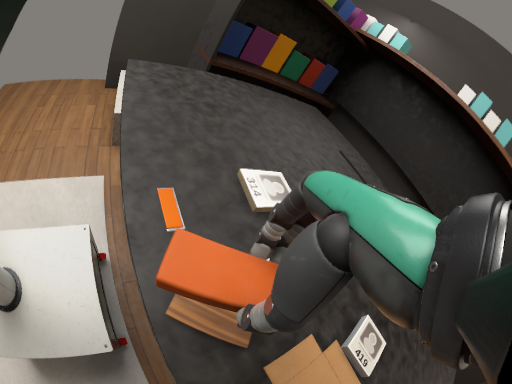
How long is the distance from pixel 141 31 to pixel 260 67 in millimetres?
1231

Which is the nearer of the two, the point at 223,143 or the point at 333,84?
the point at 223,143

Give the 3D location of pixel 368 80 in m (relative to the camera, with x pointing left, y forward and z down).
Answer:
(-0.971, 1.449, -0.962)

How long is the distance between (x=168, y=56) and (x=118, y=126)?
3.543 feet

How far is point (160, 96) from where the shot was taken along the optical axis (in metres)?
0.615

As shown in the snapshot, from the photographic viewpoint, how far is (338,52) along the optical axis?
155.2 centimetres

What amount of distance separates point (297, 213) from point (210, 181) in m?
0.336

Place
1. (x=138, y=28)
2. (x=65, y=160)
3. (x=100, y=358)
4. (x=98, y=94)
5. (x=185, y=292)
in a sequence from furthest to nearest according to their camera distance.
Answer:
(x=98, y=94), (x=138, y=28), (x=65, y=160), (x=100, y=358), (x=185, y=292)

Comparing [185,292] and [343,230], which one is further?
[185,292]

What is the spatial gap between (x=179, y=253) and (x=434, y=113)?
5.768ft

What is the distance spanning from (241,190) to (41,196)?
120.1cm

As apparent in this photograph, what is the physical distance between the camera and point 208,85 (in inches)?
33.55

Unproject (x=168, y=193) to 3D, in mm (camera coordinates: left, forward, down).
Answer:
(174, 392, 3)

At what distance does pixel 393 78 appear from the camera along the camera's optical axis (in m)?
1.270

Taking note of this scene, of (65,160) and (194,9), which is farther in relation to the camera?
(194,9)

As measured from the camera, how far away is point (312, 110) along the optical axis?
1.442 meters

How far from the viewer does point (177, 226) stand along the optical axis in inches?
14.05

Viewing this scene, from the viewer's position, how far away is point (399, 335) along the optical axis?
1.388ft

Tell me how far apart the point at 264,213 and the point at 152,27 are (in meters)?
2.055

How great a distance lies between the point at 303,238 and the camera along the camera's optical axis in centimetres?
10.0

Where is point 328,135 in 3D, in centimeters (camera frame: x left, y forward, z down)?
(-44.6, 120.4, -34.7)

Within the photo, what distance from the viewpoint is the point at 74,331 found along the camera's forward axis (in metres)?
0.359

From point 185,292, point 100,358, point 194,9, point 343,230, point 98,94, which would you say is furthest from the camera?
point 98,94
